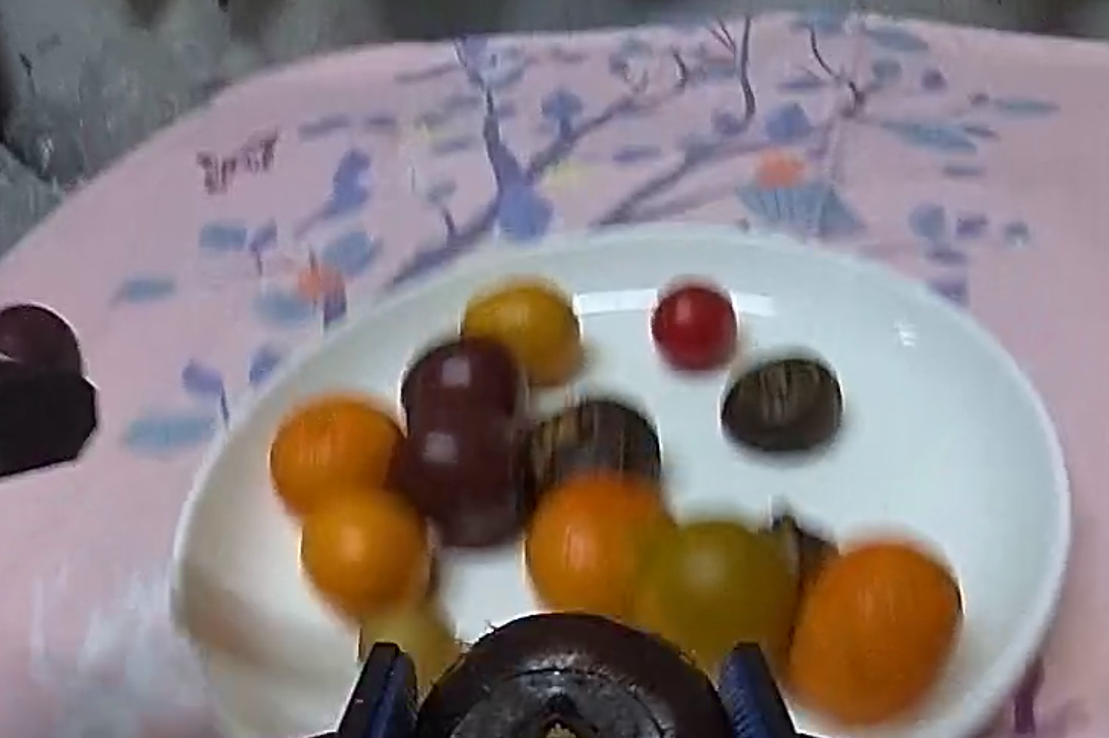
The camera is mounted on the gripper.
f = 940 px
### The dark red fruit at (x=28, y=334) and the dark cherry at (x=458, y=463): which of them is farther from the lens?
dark cherry

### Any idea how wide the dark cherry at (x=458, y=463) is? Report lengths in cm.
3.6

